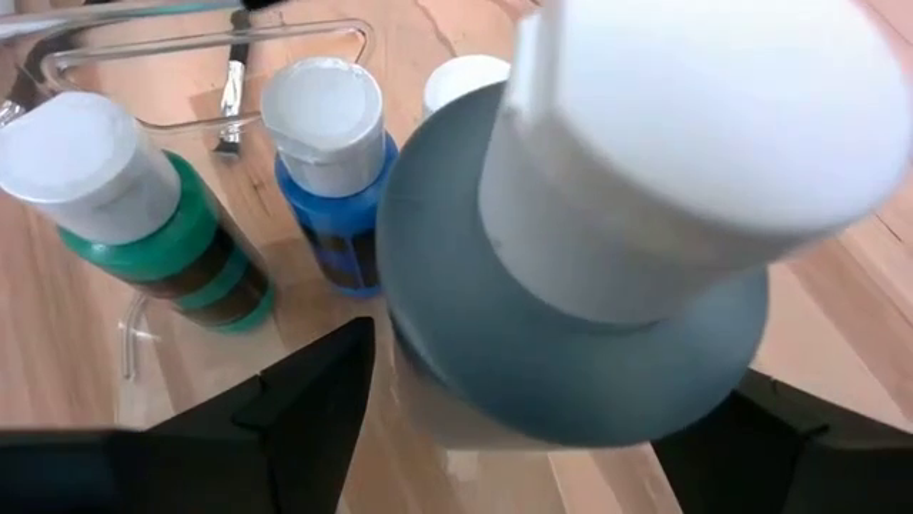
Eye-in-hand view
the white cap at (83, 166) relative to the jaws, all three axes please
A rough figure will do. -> 8cm to the left / 4cm up / 1cm back.
